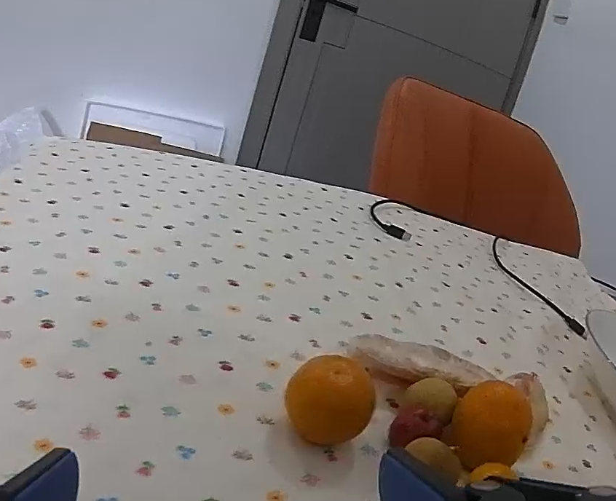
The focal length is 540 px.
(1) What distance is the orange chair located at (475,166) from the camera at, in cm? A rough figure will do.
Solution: about 84 centimeters
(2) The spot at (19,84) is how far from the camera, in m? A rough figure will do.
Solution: about 1.55 meters
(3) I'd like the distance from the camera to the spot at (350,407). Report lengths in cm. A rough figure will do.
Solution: about 21 centimeters
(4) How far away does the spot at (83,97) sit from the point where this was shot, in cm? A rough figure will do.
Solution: about 162 centimeters
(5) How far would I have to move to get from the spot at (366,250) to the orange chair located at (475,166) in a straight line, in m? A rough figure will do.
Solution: about 0.46 meters
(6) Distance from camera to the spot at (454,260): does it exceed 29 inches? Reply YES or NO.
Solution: NO
